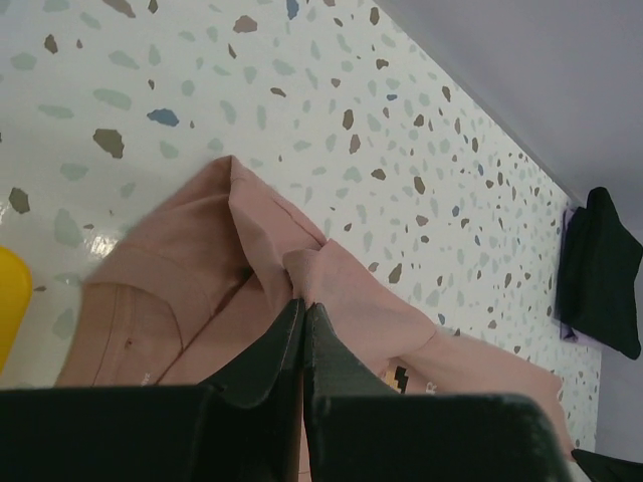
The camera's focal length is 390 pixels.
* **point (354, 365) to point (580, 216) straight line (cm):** 69.6
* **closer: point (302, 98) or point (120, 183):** point (120, 183)
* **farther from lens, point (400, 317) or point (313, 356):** point (400, 317)
